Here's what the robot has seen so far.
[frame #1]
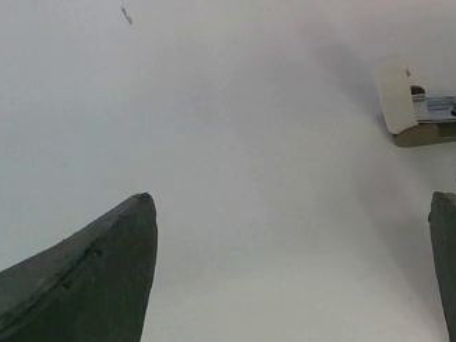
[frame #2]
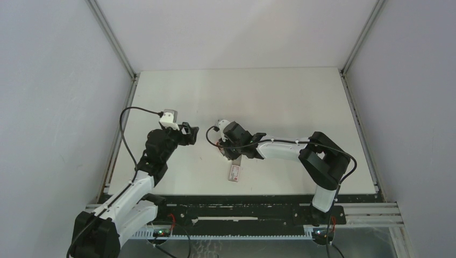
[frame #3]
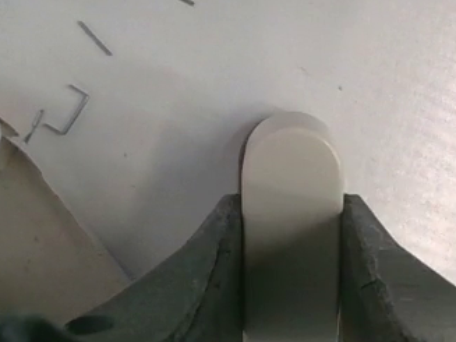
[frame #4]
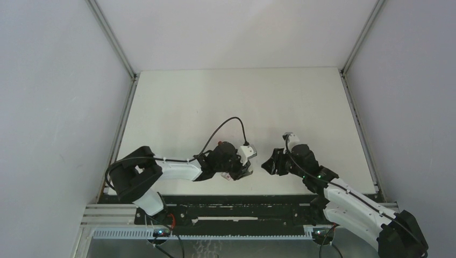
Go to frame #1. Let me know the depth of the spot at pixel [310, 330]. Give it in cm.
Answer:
29.2
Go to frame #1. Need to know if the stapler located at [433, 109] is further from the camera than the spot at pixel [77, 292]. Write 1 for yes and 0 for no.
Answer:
1
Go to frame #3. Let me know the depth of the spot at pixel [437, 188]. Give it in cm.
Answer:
17.3
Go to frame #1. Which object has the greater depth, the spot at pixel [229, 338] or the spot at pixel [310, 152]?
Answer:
spot at pixel [310, 152]
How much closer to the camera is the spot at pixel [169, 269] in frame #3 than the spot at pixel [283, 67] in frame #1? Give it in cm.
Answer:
25.3
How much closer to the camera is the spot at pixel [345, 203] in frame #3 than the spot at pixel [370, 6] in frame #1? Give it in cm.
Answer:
24.6
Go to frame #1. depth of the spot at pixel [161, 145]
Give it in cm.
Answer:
32.2
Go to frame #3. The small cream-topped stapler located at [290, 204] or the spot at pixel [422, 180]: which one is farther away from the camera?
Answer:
spot at pixel [422, 180]
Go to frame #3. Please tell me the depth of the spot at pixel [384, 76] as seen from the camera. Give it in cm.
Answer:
17.3
